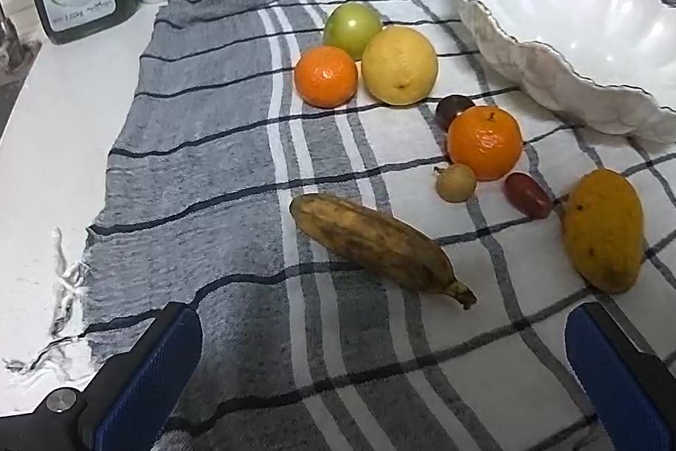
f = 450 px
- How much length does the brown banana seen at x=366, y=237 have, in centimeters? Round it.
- I'd guess 10 cm.
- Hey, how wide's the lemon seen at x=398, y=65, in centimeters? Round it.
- About 5 cm, judging by the image.
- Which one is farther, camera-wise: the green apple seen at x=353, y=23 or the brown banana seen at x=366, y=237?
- The green apple is further away.
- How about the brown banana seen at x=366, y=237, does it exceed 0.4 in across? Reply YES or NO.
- YES
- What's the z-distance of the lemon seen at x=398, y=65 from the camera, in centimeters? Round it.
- The camera is 29 cm from the lemon seen at x=398, y=65.
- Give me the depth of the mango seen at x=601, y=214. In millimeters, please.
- Somewhere near 224 mm.
